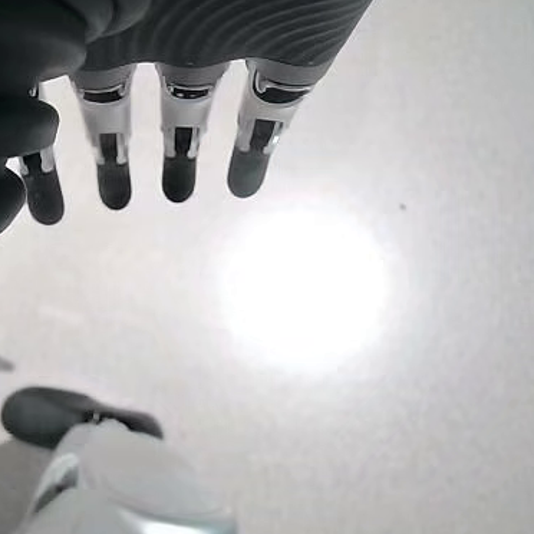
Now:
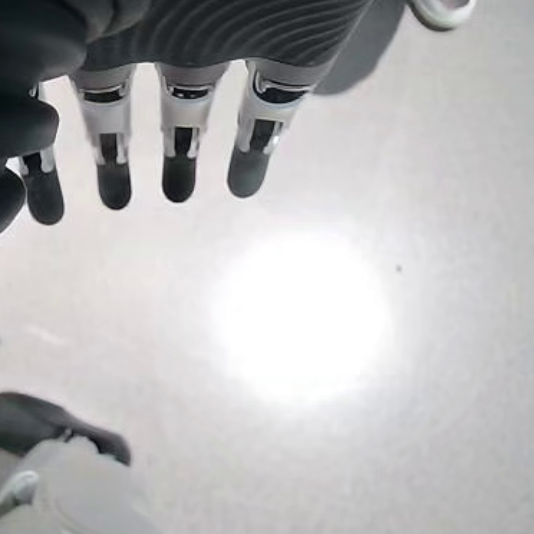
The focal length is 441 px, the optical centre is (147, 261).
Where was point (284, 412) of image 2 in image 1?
[310, 366]
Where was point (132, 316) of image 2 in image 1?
[143, 293]
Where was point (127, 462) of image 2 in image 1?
[160, 437]
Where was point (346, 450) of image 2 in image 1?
[377, 394]
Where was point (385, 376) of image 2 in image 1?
[405, 315]
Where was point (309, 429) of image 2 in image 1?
[337, 379]
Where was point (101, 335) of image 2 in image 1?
[114, 316]
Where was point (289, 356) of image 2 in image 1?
[306, 310]
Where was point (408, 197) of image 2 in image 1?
[401, 134]
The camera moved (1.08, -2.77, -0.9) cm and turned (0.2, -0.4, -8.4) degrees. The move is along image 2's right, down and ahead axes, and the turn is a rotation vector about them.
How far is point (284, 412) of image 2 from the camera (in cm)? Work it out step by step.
Same point in image 1: (310, 366)
Lens distortion: small
With the camera's turn undone = (310, 366) rotated by (-0.2, 0.4, 8.4) degrees = (296, 391)
Shift in y = 391 − 412 = -21 px
Pixels from centre = 391 − 261 = 130 px
Depth = (focal length × move down − pixels from centre × move ahead) / shift = (441 × (-2.77) − 130 × (-0.9)) / (-21) = (-1221.57 − (-117)) / (-21) = -1104.57 / (-21) = 52.6 cm
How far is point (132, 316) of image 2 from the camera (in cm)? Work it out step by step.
Same point in image 1: (143, 293)
Lens distortion: small
With the camera's turn undone = (143, 293) rotated by (-0.2, 0.4, 8.4) degrees = (141, 294)
Shift in y = 294 − 316 = -22 px
Pixels from centre = 294 − 261 = 33 px
Depth = (focal length × move down − pixels from centre × move ahead) / shift = (441 × (-2.77) − 33 × (-0.9)) / (-22) = (-1221.57 − (-29.7)) / (-22) = -1191.87 / (-22) = 54.2 cm
